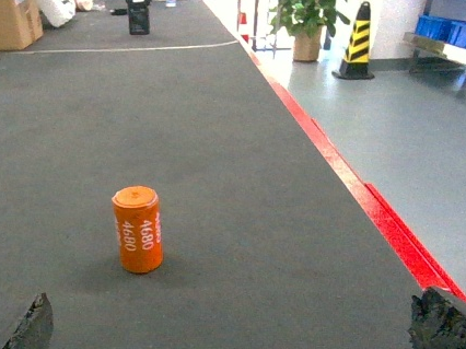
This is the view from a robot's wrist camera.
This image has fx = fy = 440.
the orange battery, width 41 mm.
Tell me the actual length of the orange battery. 87 mm.
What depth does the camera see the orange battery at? 406 mm.
